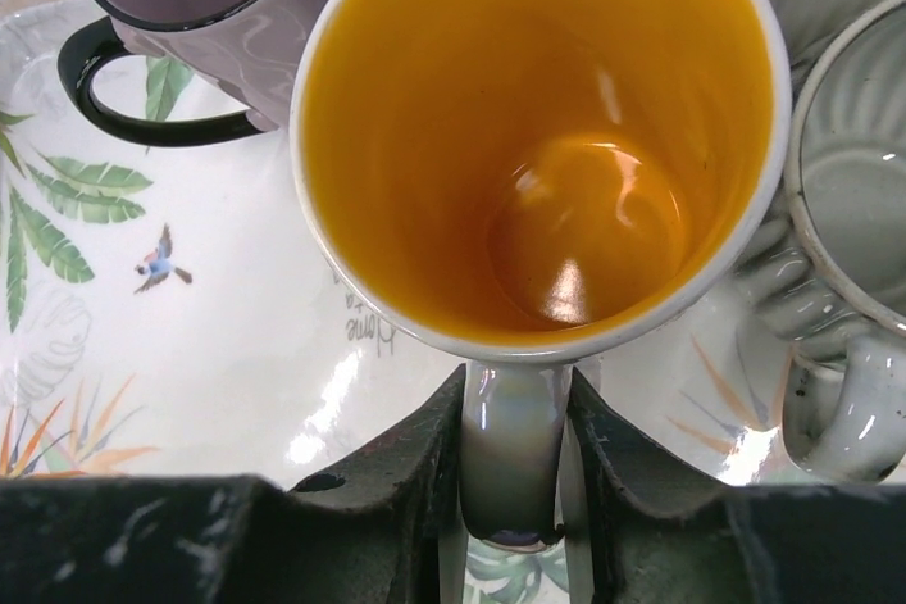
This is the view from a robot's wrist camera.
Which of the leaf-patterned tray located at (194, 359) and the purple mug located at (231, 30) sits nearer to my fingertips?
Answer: The purple mug.
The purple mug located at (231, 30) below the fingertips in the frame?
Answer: No.
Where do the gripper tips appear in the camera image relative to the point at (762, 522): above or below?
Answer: Above.
